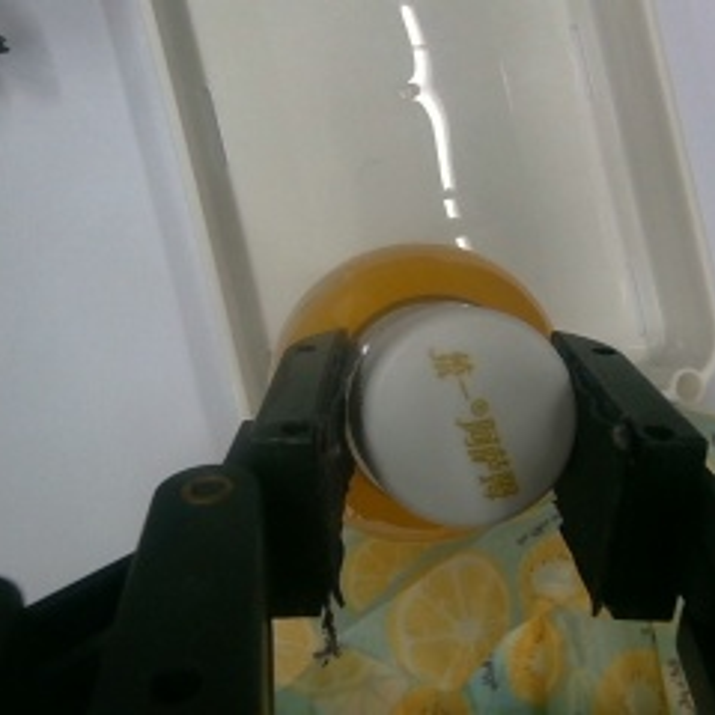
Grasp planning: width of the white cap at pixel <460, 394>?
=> I'd put it at 1.3 inches.
